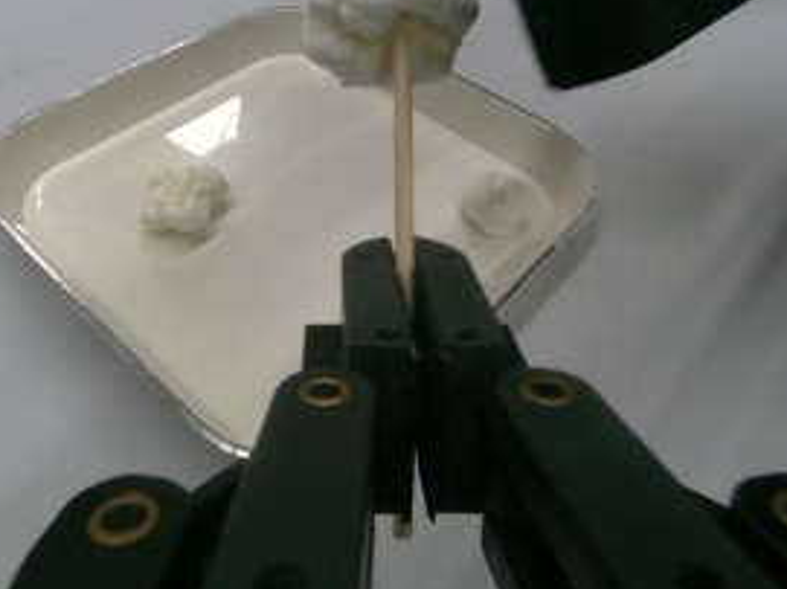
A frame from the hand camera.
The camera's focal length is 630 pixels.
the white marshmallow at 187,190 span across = 2.2 centimetres
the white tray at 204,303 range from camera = 17.7 centimetres
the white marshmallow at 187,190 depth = 18.7 centimetres
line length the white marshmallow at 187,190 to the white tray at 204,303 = 3.5 centimetres
